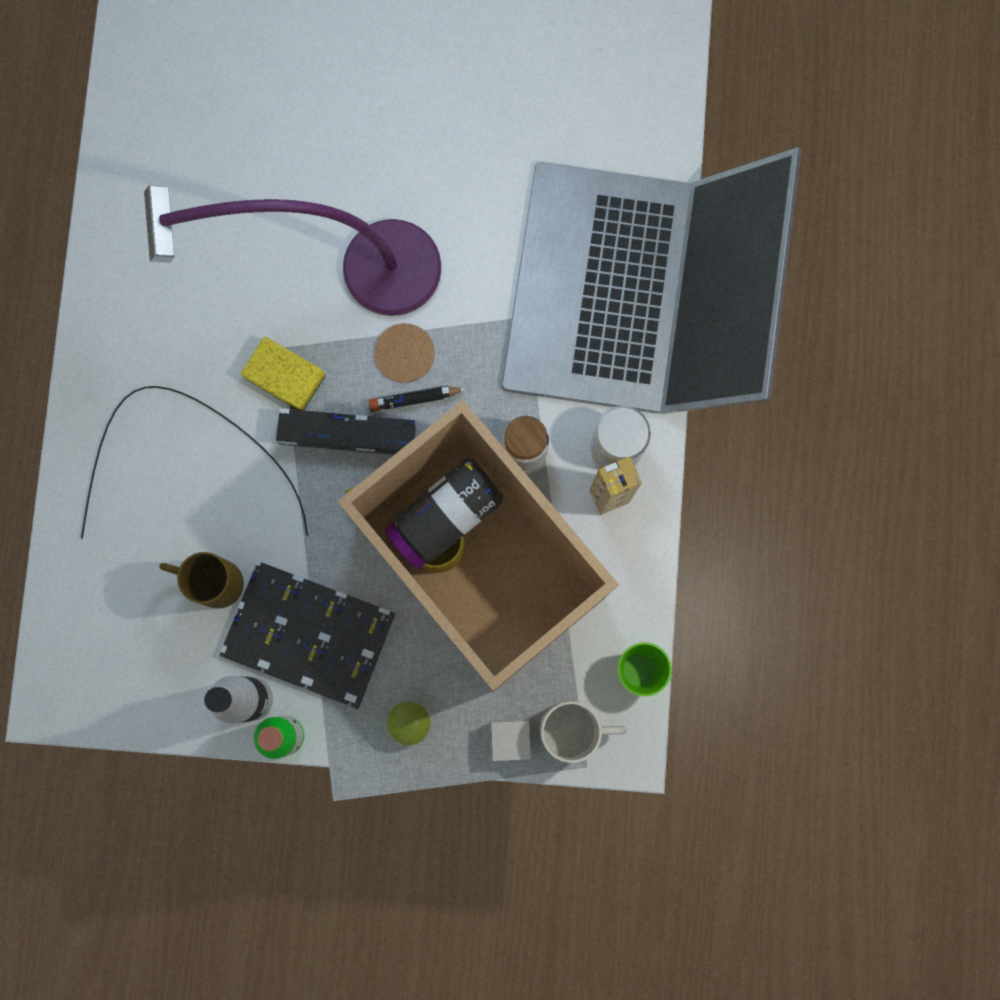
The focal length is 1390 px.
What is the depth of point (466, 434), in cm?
185.2
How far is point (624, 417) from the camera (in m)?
1.838
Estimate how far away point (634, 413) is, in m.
1.838
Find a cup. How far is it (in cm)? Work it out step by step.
Location: (644, 669)
Opposite edges: (625, 650), (663, 688)
Span in pixels = √((663 − 625)² + (688 − 650)²) = 54 px
Physical span ≈ 7.6 cm
Depth = focal length × physical span ÷ span in pixels = 1390 × 7.6 ÷ 54 = 195.6 cm
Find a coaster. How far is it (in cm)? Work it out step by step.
Location: (404, 352)
Opposite edges: (383, 373), (425, 332)
Span in pixels = √((425 − 383)² + (373 − 332)²) = 59 px
Physical span ≈ 8.4 cm
Depth = focal length × physical span ÷ span in pixels = 1390 × 8.4 ÷ 59 = 197.9 cm
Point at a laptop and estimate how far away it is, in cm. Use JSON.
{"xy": [652, 287], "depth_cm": 196.2}
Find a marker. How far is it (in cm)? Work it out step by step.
Location: (412, 398)
Opposite edges: (369, 405), (464, 388)
Span in pixels = √((464 − 369)² + (405 − 388)²) = 97 px
Physical span ≈ 13.5 cm
Depth = focal length × physical span ÷ span in pixels = 1390 × 13.5 ÷ 97 = 193.5 cm
